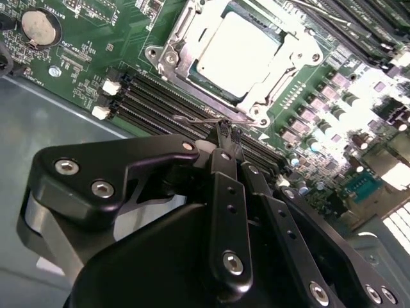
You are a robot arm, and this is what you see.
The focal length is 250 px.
[request] Let me know the depth of the cpu cover located at (x=191, y=31).
[reply] about 6 inches
[request] Tell me the distance from the viewpoint to the surface at (x=391, y=258).
[reply] about 7 inches
[request] How far away from the viewer does the surface at (x=273, y=18) sit?
[reply] about 6 inches
[request] Between the cpu cover located at (x=191, y=31) and the coin battery located at (x=38, y=29), how far is it?
[reply] about 4 inches
[request] camera to the surface at (x=328, y=207) distance pls
[reply] about 9 inches
[request] How far would I have to move to get from the surface at (x=328, y=207) to the surface at (x=144, y=101) in a straight line?
[reply] about 7 inches
